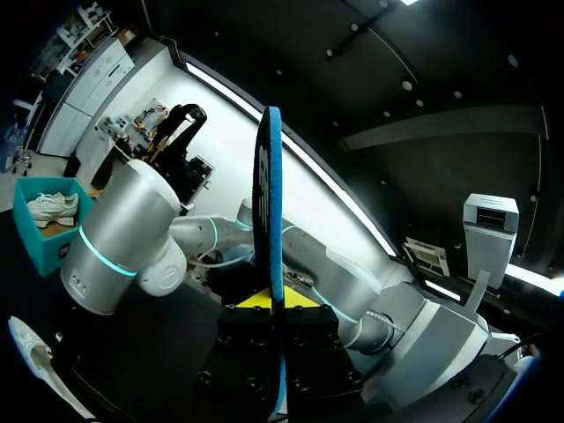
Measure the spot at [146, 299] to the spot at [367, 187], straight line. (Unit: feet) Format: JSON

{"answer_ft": 12.0}

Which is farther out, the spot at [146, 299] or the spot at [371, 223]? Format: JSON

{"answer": "spot at [371, 223]"}

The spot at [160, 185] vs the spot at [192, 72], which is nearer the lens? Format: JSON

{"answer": "spot at [160, 185]"}

